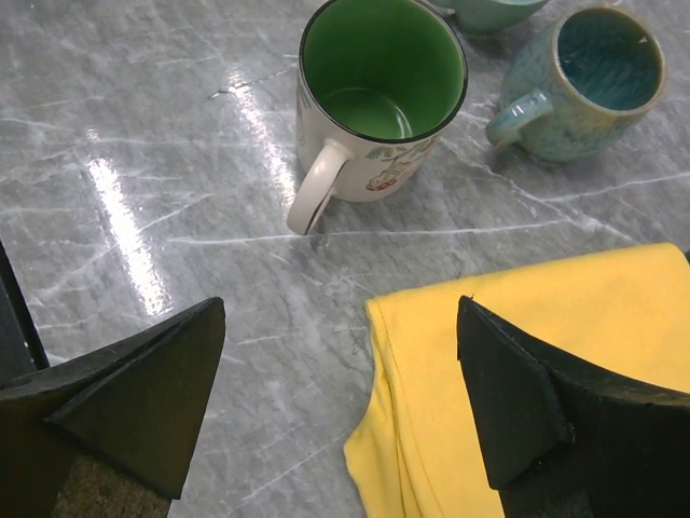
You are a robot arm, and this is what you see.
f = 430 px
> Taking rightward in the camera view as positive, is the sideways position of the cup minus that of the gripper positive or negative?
positive
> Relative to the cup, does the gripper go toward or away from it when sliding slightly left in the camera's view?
away from
